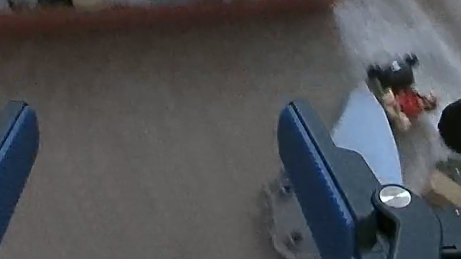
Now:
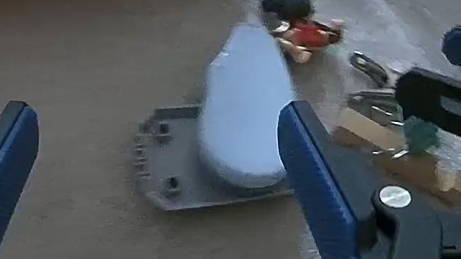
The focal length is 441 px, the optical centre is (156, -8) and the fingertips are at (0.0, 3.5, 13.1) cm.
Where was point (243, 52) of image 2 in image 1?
[356, 118]
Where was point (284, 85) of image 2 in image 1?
[392, 151]
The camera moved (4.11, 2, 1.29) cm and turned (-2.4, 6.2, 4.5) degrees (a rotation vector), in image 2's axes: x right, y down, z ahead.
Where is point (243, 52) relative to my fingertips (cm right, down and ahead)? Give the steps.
Match in image 1: (356, 118)
Lens distortion: too large to triangulate
Depth by eye ≈ 18.1 cm
Right of the camera = (x − centre x) × depth ÷ focal length = (243 − 156) × 18.1 ÷ 441 = 3.6 cm
Down from the camera = (y − centre y) × depth ÷ focal length = (52 − (-8)) × 18.1 ÷ 441 = 2.5 cm
Offset = (right, down, depth) − fingertips = (3.6, 2.5, 18.1) − (0.0, 3.5, 13.1) = (3.6, -1.0, 5.0) cm
Is that point where the fingertips would close? no
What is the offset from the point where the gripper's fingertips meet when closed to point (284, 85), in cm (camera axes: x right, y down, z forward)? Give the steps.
Match in image 1: (392, 151)
Lens distortion: too large to triangulate
Depth by eye ≈ 17.1 cm
Right of the camera ≈ 5.2 cm
Down from the camera ≈ 3.7 cm
Offset = (right, down, depth) − fingertips = (5.2, 3.7, 17.1) − (0.0, 3.5, 13.1) = (5.2, 0.2, 4.0) cm
Is that point where the fingertips would close? no
